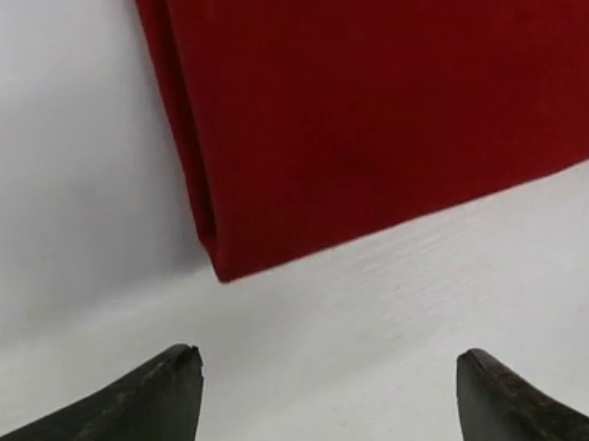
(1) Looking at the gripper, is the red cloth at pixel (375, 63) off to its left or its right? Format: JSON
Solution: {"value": "right"}
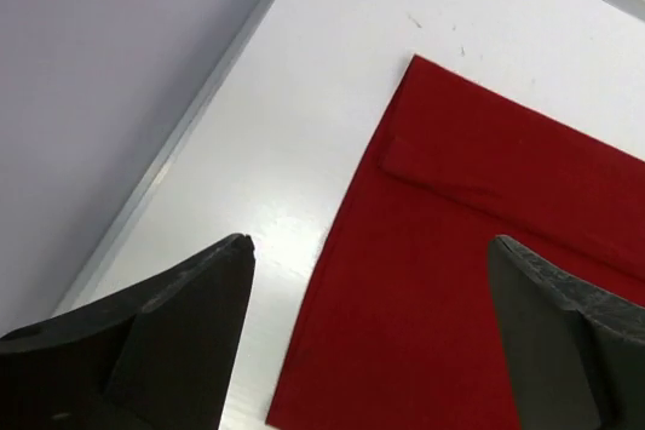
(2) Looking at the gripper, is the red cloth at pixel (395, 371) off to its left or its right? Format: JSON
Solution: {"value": "right"}
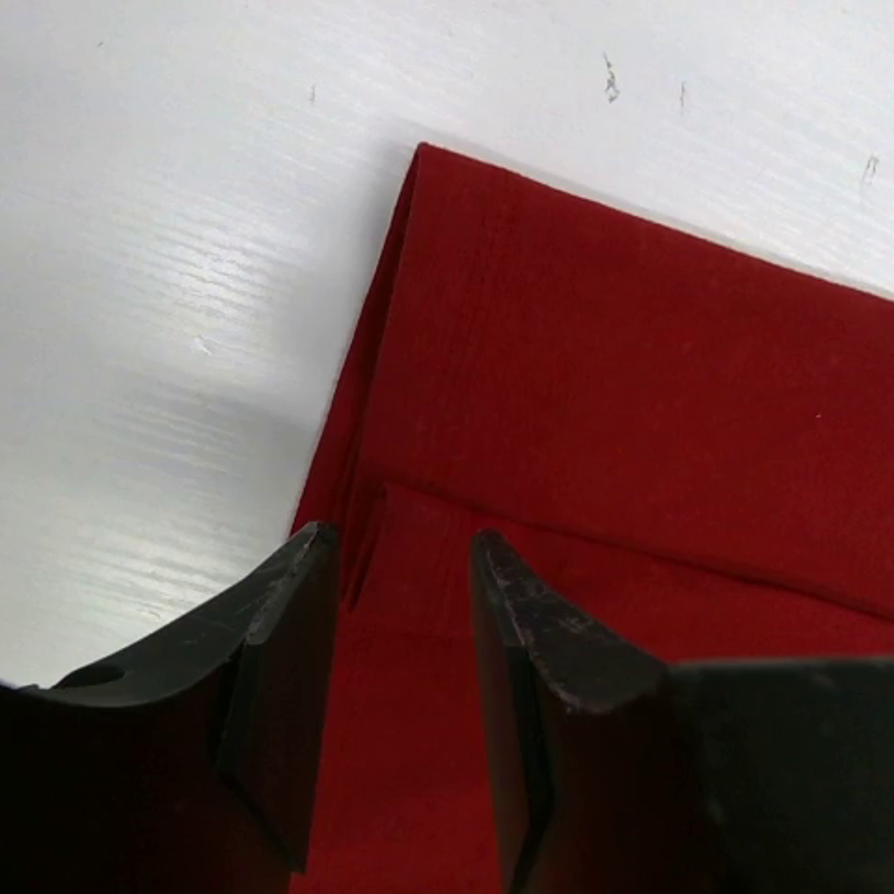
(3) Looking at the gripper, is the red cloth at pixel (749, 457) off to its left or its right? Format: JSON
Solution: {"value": "right"}
